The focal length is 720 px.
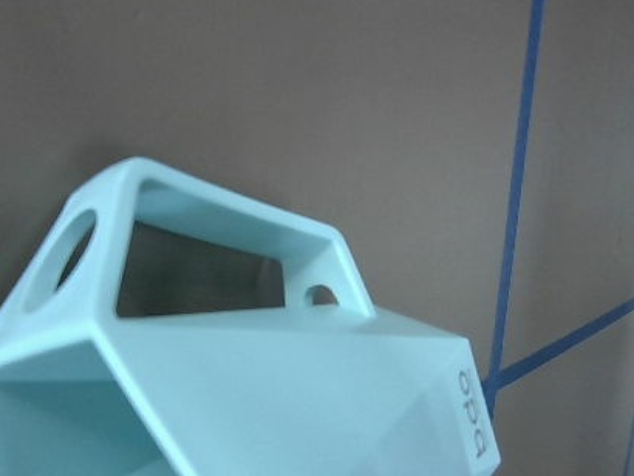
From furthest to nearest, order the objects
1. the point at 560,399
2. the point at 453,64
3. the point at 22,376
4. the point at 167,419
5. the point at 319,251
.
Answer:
the point at 560,399 > the point at 453,64 > the point at 319,251 > the point at 22,376 > the point at 167,419

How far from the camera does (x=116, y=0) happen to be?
0.497ft

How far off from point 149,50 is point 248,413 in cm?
8.7

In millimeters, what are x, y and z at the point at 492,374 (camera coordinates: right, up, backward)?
(79, -62, -321)

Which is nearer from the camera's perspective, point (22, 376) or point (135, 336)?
point (135, 336)

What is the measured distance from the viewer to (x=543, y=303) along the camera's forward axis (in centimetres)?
35.2

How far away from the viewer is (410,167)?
24.4cm

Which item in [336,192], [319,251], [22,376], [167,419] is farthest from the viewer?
[336,192]

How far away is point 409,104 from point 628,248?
10.27 inches

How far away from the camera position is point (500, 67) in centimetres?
27.8

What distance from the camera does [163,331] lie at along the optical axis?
0.364 ft

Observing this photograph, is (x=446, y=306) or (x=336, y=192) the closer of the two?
(x=336, y=192)

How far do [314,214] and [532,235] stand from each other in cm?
15.4

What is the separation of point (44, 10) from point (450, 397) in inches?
4.60

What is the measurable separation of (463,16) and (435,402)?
0.150m

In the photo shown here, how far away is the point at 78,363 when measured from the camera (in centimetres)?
12.2

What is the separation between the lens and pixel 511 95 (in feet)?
0.947

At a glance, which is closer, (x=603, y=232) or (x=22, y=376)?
(x=22, y=376)

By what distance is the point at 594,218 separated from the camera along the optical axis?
385 millimetres

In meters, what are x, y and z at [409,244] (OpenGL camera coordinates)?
(0.032, -0.003, -0.251)

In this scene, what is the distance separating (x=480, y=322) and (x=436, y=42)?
120mm

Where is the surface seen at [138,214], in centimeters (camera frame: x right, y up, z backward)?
(-3.8, 0.5, -15.4)

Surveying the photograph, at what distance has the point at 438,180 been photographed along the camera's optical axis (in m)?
0.258
